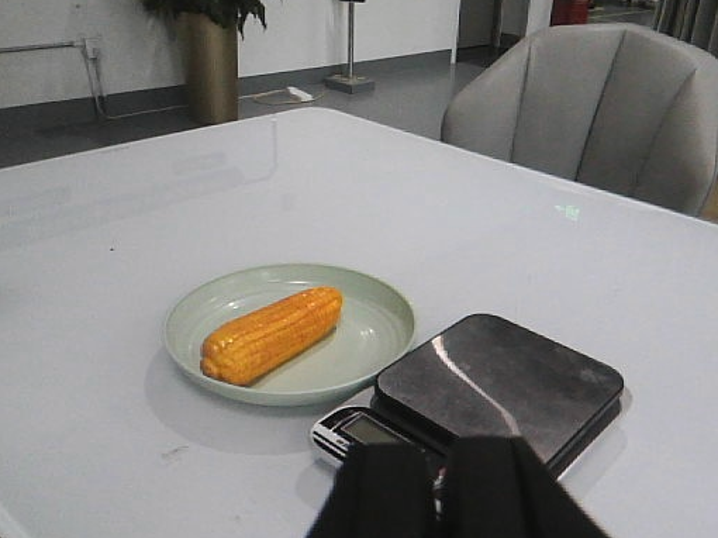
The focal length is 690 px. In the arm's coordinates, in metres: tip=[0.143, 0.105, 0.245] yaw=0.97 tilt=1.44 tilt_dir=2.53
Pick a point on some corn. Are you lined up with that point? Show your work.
Corn: at (261, 340)
Where the gripper would land if lowered vertically: (438, 492)
Offset right in the picture ~ -0.113 m
Offset up in the picture ~ 0.344 m
Picture right, in the arm's axes = (cos(yaw), sin(yaw)) = (cos(0.97), sin(0.97)) = (0.565, 0.825)
Picture up, in the arm's axes = (-sin(yaw), cos(yaw)) = (-0.825, 0.565)
Move = offset right * picture right + offset up * picture up = -0.113 * (0.565, 0.825) + 0.344 * (-0.825, 0.565) = (-0.348, 0.101) m
Goal = tip + move = (0.143, 0.105) + (-0.348, 0.101) = (-0.205, 0.206) m
Length of the move = sqrt((-0.348)**2 + 0.101**2) = 0.362 m
Lined up (within 0.02 m)? 0.362 >= 0.02, so no
